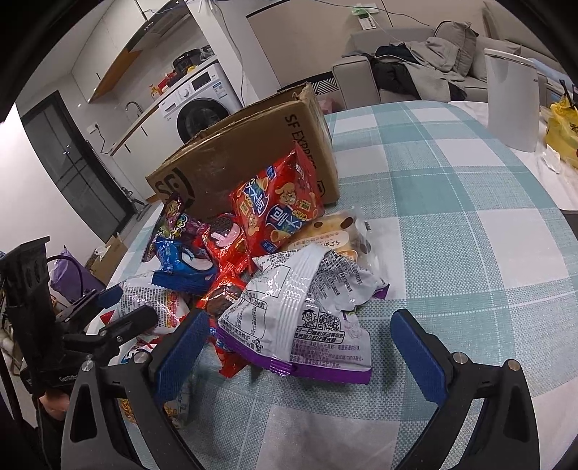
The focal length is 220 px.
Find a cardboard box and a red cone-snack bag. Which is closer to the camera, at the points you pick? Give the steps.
Cardboard box: pixel (225, 154), depth ≈ 20.3 cm
Red cone-snack bag: pixel (274, 204), depth ≈ 17.5 cm
Depths: 17.5 < 20.3
Closer: red cone-snack bag
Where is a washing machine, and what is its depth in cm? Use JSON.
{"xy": [205, 98], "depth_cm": 136.3}
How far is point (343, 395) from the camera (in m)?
0.125
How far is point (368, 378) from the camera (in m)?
0.109
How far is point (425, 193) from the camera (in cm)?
21.3
